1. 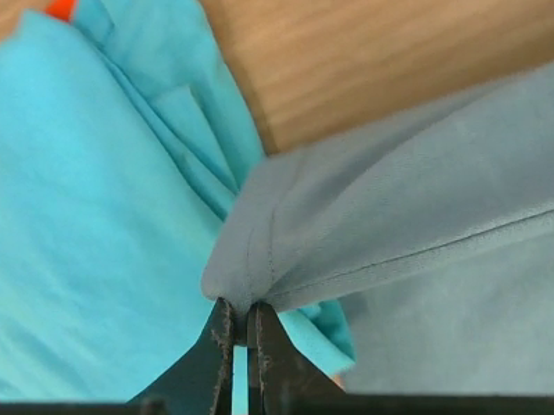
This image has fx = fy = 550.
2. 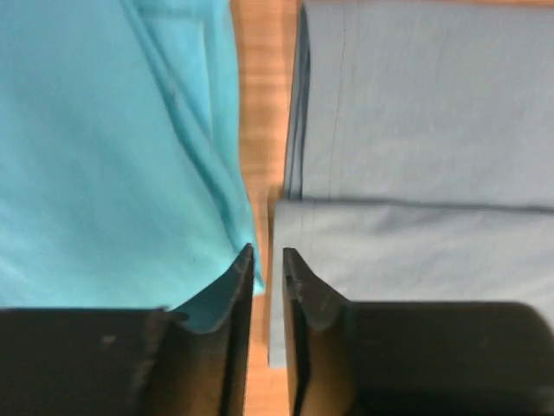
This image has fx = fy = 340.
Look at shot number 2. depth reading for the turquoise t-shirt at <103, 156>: 135 mm
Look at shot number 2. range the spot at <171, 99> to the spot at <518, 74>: 172 mm
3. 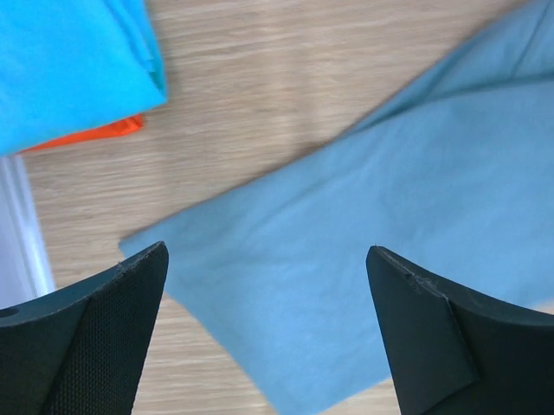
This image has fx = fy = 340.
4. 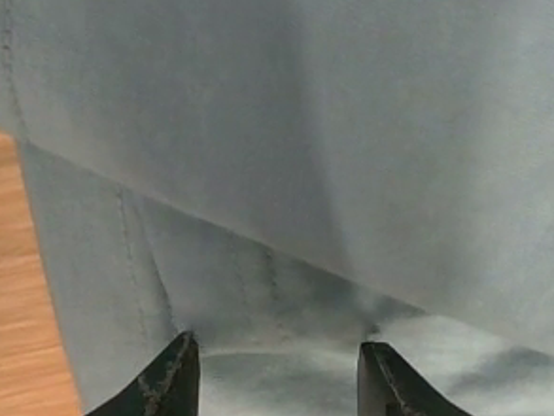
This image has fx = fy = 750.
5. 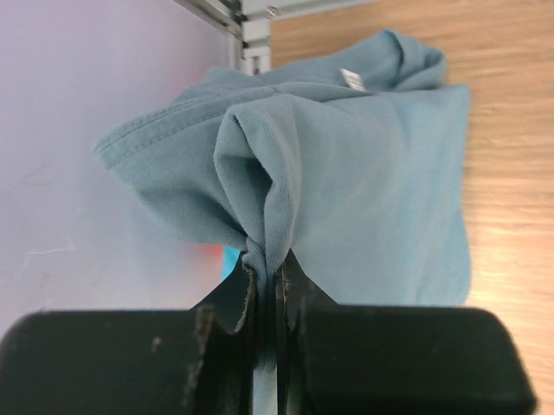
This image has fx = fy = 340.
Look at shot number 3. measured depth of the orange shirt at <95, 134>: 329 mm
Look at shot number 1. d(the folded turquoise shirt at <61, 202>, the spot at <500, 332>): 200 mm
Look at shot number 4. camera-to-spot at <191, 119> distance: 115 mm
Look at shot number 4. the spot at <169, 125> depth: 115 mm
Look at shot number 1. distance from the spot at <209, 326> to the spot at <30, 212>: 162 mm
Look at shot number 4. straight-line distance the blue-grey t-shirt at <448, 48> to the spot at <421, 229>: 30 mm
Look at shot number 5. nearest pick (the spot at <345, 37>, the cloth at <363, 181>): the cloth at <363, 181>
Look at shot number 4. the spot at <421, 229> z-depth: 120 mm
